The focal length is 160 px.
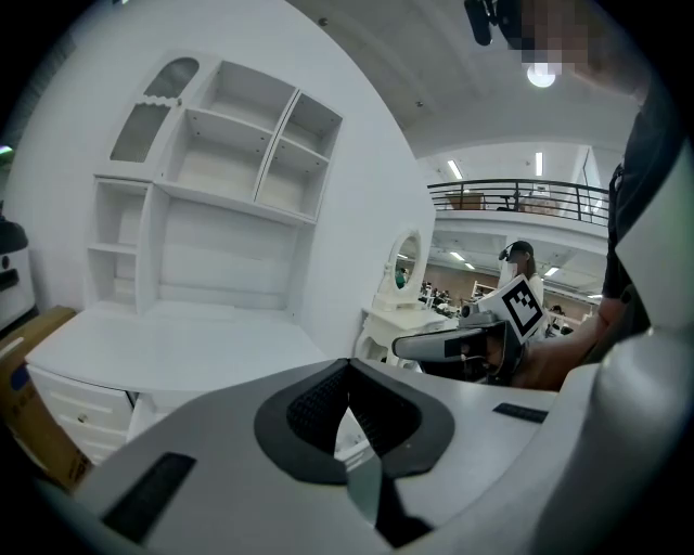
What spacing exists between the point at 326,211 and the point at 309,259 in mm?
433

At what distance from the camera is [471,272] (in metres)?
5.373

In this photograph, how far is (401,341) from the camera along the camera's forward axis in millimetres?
175

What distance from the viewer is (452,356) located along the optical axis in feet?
0.482

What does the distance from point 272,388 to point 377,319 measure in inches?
51.98

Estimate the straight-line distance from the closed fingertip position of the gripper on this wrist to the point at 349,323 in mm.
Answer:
1316

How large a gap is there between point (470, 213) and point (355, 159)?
3577 millimetres

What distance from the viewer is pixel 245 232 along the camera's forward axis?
2.480 feet

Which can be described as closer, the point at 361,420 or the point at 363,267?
the point at 361,420

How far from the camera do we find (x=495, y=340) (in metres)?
0.143

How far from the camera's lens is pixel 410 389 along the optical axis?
6.7 cm

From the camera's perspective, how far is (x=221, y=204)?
0.594m

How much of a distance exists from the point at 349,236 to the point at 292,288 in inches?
22.54

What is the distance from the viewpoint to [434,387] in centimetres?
6.6

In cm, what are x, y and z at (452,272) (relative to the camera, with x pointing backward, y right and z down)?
(-571.4, 411.2, -21.6)

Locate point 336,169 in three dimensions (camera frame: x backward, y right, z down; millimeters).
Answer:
(-994, -67, -739)

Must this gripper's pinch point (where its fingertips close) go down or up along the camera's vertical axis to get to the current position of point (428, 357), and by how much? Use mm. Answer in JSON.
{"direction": "down", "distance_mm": 32}

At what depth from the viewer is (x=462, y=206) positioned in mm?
3506

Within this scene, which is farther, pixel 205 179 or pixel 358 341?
pixel 358 341

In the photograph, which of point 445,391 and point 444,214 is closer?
point 445,391

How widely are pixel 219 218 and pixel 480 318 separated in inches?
39.18

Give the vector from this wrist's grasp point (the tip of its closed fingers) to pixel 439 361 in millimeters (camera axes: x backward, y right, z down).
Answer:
(-42, 92, 37)

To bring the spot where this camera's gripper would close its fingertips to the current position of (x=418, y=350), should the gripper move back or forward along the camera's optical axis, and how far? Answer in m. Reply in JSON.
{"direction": "forward", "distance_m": 0.053}

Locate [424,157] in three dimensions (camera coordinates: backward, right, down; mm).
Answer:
(-3924, 2294, -3557)

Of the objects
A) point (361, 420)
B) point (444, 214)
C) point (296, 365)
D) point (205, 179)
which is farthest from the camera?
point (444, 214)

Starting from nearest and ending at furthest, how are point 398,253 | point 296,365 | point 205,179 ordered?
point 296,365 → point 205,179 → point 398,253

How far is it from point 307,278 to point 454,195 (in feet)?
15.171
